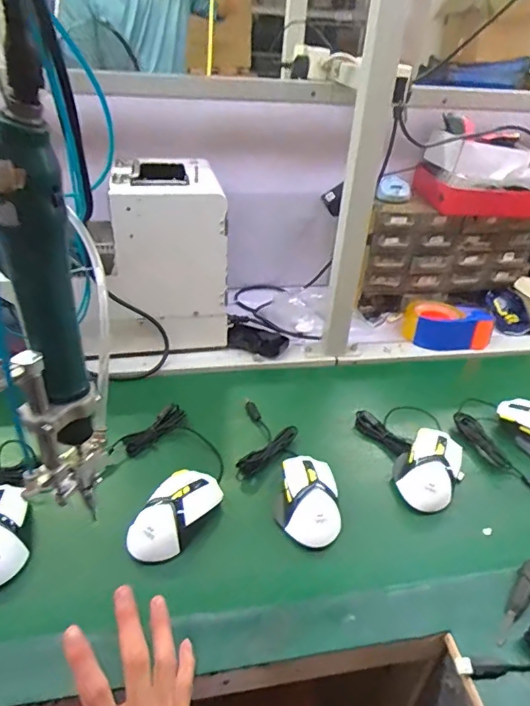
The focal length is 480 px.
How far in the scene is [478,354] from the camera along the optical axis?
0.89 metres

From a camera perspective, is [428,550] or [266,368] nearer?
[428,550]

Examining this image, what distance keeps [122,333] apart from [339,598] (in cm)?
52.3

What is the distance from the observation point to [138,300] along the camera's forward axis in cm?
76.1

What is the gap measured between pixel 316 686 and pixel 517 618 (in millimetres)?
297

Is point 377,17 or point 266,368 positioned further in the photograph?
point 266,368

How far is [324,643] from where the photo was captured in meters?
0.46

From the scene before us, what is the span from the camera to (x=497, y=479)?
641mm

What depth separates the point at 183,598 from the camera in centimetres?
49.8

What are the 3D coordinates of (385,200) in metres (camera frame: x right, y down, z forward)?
(0.222, -0.284, 0.896)

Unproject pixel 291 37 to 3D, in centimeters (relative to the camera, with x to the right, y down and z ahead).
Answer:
(5.6, -66.9, 102.4)

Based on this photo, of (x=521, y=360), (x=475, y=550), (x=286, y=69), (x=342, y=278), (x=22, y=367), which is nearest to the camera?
(x=22, y=367)

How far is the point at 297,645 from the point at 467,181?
0.77m

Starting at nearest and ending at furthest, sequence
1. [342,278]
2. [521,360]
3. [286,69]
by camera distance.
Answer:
[342,278], [521,360], [286,69]

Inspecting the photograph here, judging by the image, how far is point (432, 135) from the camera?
3.030 ft

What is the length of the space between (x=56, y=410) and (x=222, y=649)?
0.918 ft

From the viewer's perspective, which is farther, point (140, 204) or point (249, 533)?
point (140, 204)

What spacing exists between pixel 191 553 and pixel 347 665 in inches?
7.66

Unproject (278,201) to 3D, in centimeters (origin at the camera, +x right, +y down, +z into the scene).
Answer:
(2.8, -31.2, 99.5)

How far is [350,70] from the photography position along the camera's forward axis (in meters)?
0.80

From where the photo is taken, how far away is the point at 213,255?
0.75 metres

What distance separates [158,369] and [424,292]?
0.55 metres

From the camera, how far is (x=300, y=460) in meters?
0.62
